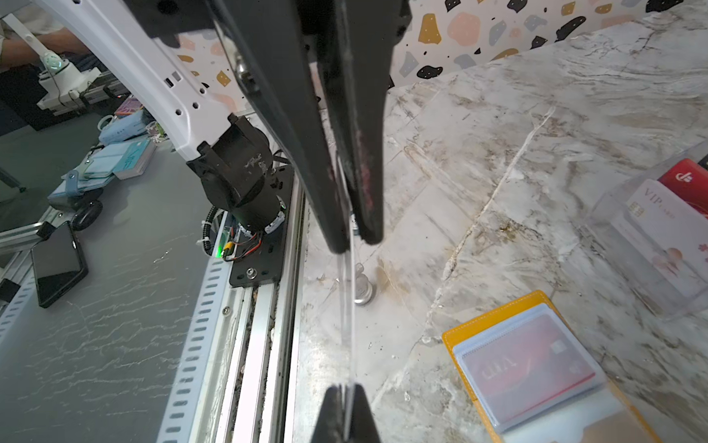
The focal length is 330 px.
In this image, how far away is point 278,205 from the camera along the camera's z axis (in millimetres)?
463

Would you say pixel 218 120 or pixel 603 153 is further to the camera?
pixel 603 153

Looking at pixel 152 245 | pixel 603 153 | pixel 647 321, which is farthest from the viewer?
pixel 152 245

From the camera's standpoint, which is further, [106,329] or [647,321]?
[106,329]

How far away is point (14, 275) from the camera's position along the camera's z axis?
56.6 centimetres

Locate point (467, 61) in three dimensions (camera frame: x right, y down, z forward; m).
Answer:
(0.218, -0.289, 0.640)

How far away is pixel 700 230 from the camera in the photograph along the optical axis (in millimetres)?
274

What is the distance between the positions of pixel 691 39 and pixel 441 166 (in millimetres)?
391

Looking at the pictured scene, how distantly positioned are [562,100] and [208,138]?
469mm

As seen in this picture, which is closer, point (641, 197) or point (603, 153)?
point (641, 197)

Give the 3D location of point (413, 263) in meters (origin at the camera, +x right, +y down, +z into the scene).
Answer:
(0.067, 0.045, 0.380)

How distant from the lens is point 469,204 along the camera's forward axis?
40.7cm

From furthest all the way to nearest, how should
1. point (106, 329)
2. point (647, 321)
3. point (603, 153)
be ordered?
point (106, 329) > point (603, 153) > point (647, 321)

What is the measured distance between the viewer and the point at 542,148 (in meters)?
0.430

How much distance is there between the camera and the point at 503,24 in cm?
59.6

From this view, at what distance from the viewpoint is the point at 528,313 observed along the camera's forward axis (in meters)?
0.309

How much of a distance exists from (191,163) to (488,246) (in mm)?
342

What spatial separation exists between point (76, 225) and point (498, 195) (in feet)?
2.278

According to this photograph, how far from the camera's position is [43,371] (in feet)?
1.398

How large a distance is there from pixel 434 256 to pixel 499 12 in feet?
1.511

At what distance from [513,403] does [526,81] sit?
440mm

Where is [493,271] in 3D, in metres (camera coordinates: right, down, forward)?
(0.144, 0.049, 0.351)

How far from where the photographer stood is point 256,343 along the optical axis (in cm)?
37.1
